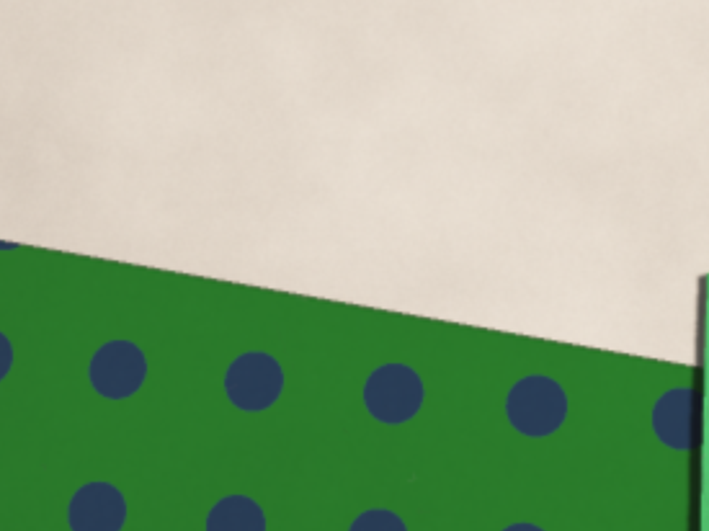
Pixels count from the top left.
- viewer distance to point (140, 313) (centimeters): 23.2
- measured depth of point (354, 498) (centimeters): 21.3
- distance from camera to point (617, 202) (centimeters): 20.9
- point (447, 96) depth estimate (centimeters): 22.2
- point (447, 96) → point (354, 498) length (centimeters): 8.7
